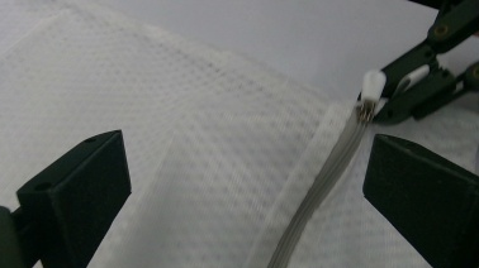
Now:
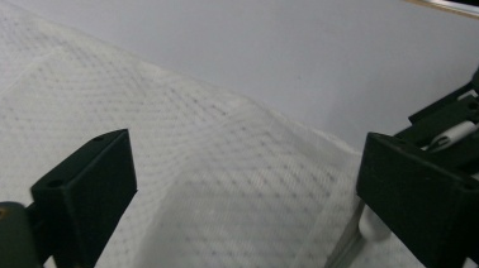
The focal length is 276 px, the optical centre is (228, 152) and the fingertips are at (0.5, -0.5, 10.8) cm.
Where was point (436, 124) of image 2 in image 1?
[401, 69]
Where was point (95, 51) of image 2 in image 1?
[101, 12]
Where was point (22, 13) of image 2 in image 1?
out of view
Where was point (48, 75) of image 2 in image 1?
[56, 33]
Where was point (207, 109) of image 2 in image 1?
[205, 67]
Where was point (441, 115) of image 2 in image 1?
[404, 62]
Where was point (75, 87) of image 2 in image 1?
[83, 45]
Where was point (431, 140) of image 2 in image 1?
[397, 84]
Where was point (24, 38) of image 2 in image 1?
[33, 1]
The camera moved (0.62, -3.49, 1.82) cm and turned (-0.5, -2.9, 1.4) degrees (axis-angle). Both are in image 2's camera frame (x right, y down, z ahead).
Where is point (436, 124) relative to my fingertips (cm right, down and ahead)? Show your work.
Match in image 1: (401, 69)
Lens distortion: small
Without the rotation = (401, 69) rotated by (0.5, 2.9, -1.4) degrees = (419, 59)
Disparity in y = 59 - 124 = -65 px
Pixels from centre = 59 - 152 = -93 px
Depth = (focal length * move down - pixels from centre * move ahead) / disparity = (276 * (-3.49) - (-93) * 1.82) / (-65) = (-963.24 - (-169.26)) / (-65) = -793.98 / (-65) = 12.2 cm
Right of the camera = (x - centre x) * depth / focal length = (436 - 228) * 12.2 / 276 = 9.2 cm
Down from the camera = (y - centre y) * depth / focal length = (124 - 152) * 12.2 / 276 = -1.2 cm
Offset = (right, down, depth) - fingertips = (9.2, -1.2, 12.2) - (0.5, -0.5, 10.8) = (8.7, -0.7, 1.4) cm
Between the fingers? no
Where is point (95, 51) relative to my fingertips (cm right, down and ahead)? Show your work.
Match in image 1: (101, 12)
Lens distortion: small
Without the rotation = (101, 12) rotated by (0.5, 2.9, -1.4) degrees = (114, 15)
Disparity in y = 15 - 51 = -36 px
Pixels from centre = 15 - 152 = -137 px
Depth = (focal length * move down - pixels from centre * move ahead) / disparity = (276 * (-3.49) - (-137) * 1.82) / (-36) = (-963.24 - (-249.34)) / (-36) = -713.9 / (-36) = 19.8 cm
Right of the camera = (x - centre x) * depth / focal length = (95 - 228) * 19.8 / 276 = -9.5 cm
Down from the camera = (y - centre y) * depth / focal length = (51 - 152) * 19.8 / 276 = -7.2 cm
Offset = (right, down, depth) - fingertips = (-9.5, -7.2, 19.8) - (0.5, -0.5, 10.8) = (-10.0, -6.7, 9.0) cm
Between the fingers? no
